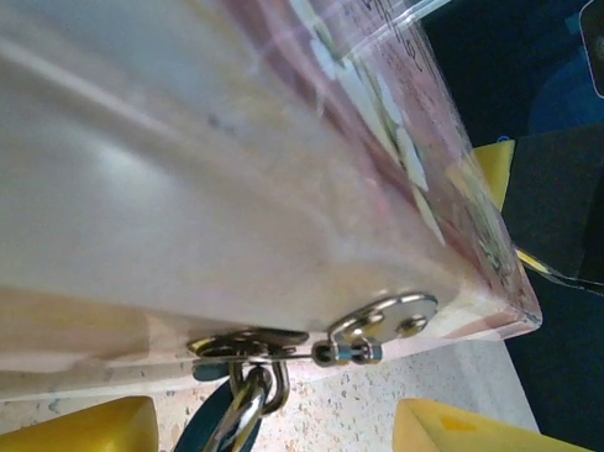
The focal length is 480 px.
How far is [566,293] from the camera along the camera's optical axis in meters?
0.658

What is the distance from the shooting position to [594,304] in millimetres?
643

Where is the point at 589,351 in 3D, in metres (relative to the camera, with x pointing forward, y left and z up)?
(0.640, -0.373, -0.163)

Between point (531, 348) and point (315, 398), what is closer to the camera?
point (315, 398)

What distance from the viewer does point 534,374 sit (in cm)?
66.8

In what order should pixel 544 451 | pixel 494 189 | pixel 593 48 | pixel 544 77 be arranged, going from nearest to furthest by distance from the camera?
pixel 544 451
pixel 494 189
pixel 593 48
pixel 544 77

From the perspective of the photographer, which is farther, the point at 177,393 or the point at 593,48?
the point at 593,48

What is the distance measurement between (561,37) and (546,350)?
0.424m

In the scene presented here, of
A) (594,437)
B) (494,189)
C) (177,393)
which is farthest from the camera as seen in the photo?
(594,437)

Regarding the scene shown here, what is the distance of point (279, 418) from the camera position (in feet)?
0.530

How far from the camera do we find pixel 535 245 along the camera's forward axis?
7.32 inches

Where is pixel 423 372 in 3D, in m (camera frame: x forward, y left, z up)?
(0.310, -0.077, -0.094)

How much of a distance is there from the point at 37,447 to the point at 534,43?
0.782 metres

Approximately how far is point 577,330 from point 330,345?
2.204ft

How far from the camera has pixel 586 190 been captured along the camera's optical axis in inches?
7.18

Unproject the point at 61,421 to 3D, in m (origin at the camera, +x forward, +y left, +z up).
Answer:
(0.074, 0.039, -0.032)

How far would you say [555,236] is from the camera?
0.185 meters

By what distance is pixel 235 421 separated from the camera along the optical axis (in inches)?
3.24

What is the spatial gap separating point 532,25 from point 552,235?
631 mm

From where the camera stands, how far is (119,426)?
0.239ft

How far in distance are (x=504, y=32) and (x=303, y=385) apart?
0.697m

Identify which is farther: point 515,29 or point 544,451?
point 515,29

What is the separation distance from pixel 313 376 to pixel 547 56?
2.187ft
